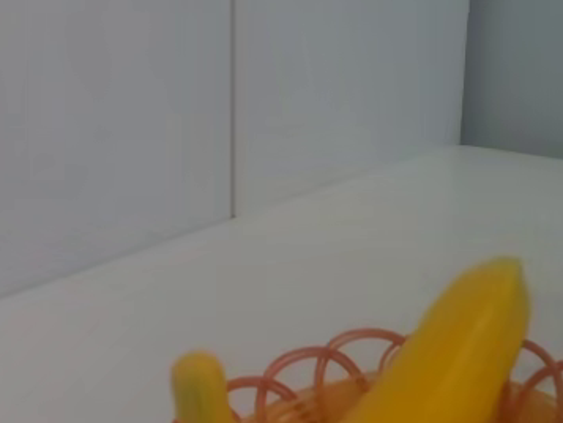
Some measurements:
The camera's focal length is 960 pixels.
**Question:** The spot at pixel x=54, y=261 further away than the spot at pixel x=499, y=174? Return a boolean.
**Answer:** false

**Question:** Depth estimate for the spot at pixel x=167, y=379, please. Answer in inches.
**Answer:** 17.8 inches

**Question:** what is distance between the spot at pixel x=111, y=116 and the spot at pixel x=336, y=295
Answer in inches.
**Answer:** 6.8 inches

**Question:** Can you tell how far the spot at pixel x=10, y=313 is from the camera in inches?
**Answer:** 20.7 inches

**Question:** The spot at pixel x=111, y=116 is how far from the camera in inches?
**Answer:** 22.7 inches

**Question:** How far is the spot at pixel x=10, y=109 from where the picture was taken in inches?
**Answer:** 20.3 inches

